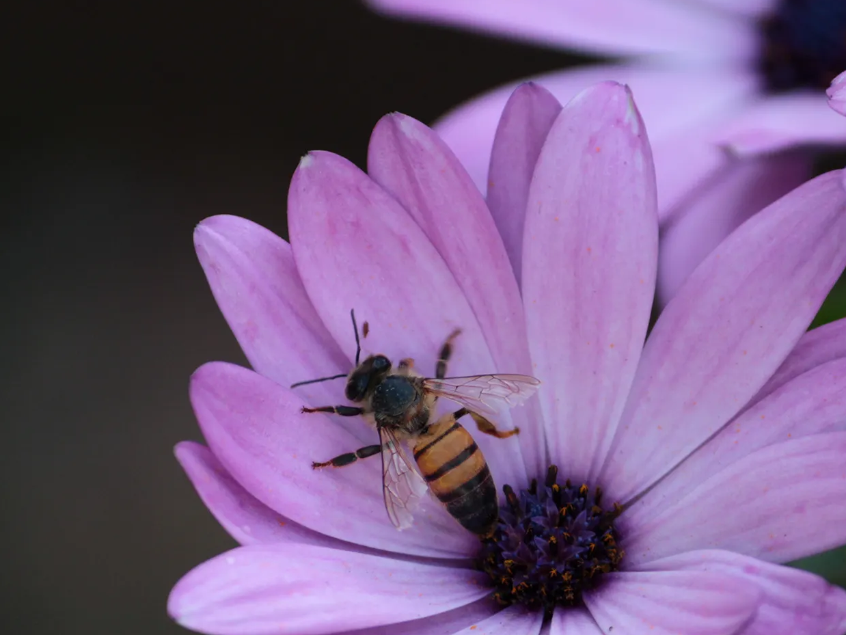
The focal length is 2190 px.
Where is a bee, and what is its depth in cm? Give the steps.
Position in the image: (424, 432)
Endpoints: (352, 361), (496, 498)
Span in pixels = √((496 − 352)² + (498 − 361)²) = 199 px
Real span ≈ 1.3 cm
Distance = focal length × real span ÷ span in pixels = 2190 × 1.3 ÷ 199 = 14.3 cm
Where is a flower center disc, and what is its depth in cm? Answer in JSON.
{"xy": [832, 27], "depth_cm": 18.3}
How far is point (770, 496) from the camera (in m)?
0.130
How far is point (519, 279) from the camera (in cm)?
14.3
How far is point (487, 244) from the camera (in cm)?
14.0
